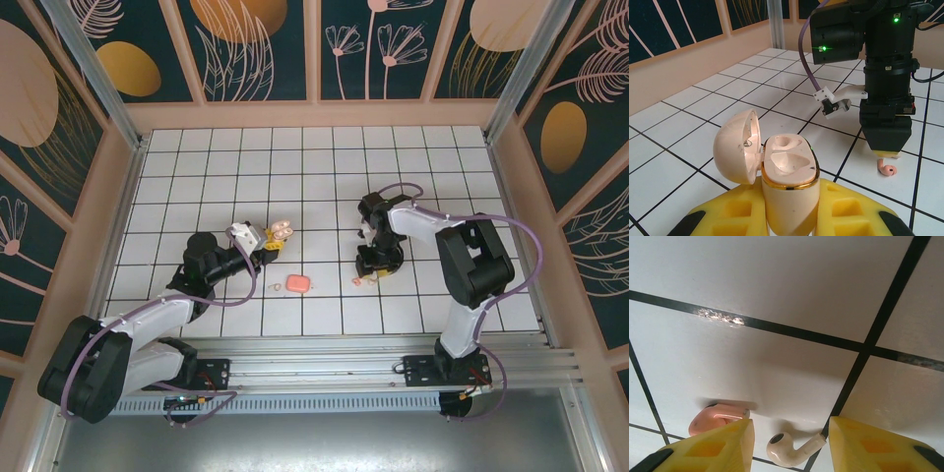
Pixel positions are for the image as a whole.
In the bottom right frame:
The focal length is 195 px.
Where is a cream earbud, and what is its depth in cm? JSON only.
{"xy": [791, 450], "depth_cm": 9.9}
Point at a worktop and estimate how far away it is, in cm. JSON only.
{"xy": [776, 285], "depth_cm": 6.1}
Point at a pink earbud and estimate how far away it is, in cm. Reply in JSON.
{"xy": [717, 417], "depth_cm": 9.8}
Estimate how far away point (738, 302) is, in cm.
6.7
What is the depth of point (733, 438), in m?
0.070
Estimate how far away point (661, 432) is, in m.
0.132
